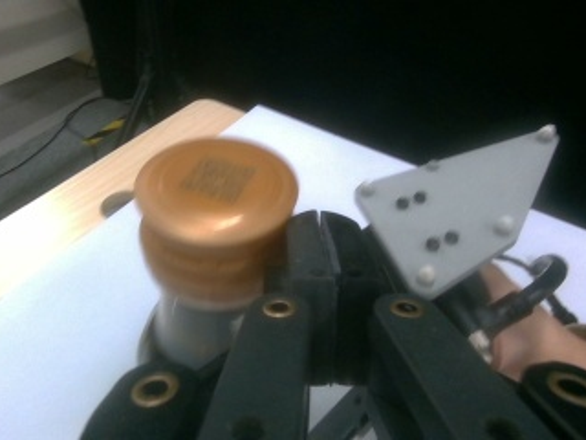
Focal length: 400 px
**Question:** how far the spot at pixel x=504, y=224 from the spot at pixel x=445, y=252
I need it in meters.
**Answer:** 0.020 meters

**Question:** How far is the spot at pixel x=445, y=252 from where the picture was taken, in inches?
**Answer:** 5.0 inches

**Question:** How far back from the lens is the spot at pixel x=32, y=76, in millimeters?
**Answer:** 1848 millimeters

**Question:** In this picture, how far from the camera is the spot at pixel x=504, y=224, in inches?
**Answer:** 5.0 inches

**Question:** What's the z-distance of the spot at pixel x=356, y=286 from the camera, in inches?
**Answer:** 3.1 inches

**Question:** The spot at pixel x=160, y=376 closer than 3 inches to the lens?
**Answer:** yes

